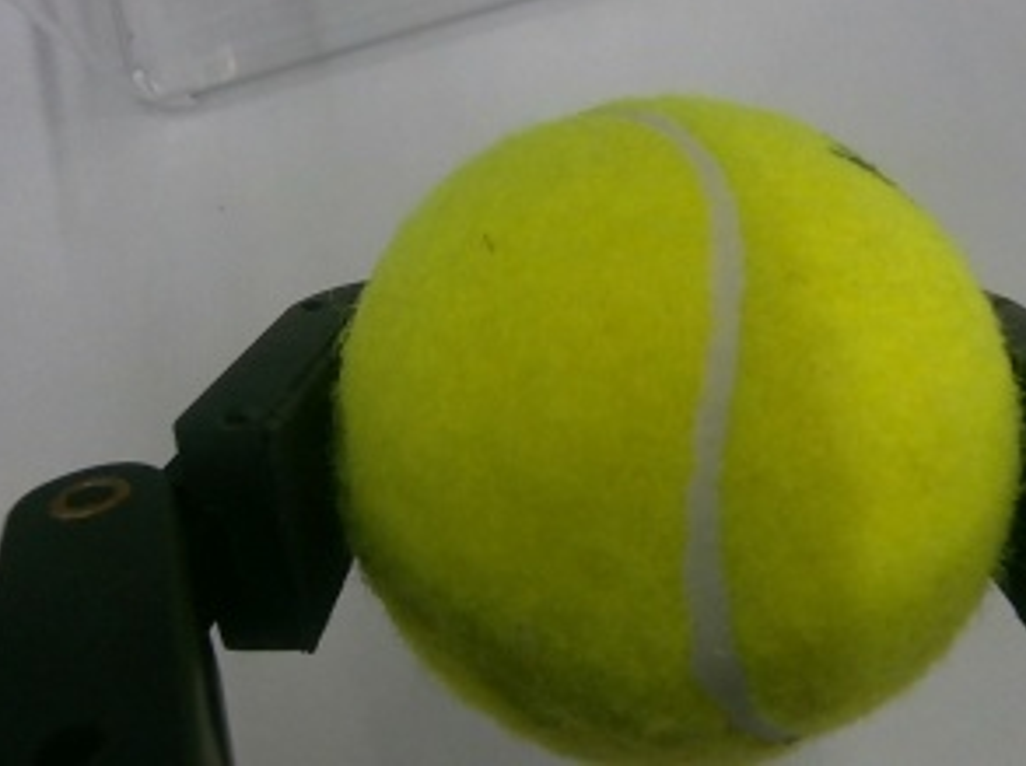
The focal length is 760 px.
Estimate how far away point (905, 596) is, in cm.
6.2
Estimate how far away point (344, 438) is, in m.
0.074
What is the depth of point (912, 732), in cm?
16.2
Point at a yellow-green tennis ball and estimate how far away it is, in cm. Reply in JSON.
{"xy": [681, 417], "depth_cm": 6.0}
